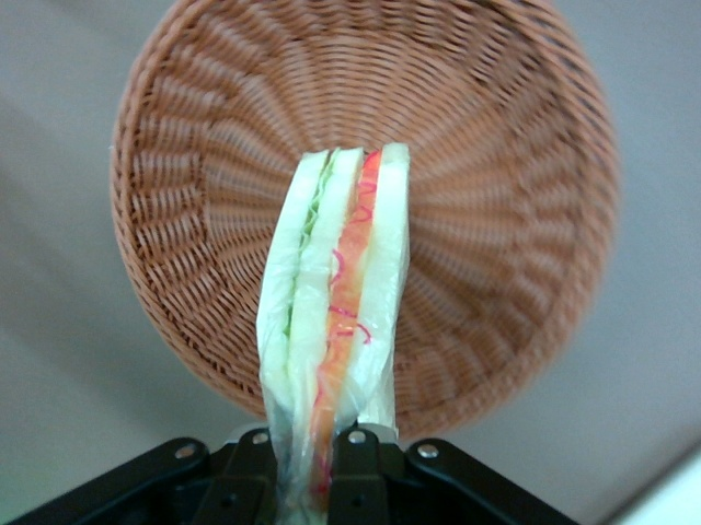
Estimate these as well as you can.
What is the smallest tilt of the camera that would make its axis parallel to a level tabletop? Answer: 73°
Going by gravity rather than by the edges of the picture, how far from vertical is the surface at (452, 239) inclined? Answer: 88°
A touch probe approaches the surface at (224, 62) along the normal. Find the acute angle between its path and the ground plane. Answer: 33°
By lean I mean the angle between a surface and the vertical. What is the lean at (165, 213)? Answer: 28°
